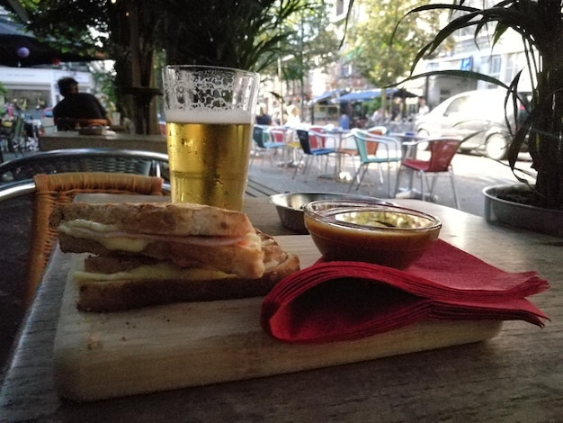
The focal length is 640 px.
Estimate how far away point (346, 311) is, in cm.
36.5
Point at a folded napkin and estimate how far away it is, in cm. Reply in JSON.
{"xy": [396, 296], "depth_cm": 37.6}
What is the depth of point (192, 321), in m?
0.353
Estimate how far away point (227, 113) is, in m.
0.568
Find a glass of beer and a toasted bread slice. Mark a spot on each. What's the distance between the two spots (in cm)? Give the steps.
Glass of beer: at (210, 133), depth ≈ 56.8 cm
Toasted bread slice: at (175, 286), depth ≈ 37.1 cm
Gap across the image ≈ 11.2 cm
Depth gap = 56.8 - 37.1 = 19.7 cm
Total distance = √(gap across the image² + depth gap²) = √(11.2² + 19.7²) = 22.7 cm
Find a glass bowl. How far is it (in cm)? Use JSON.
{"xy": [370, 232], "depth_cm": 39.9}
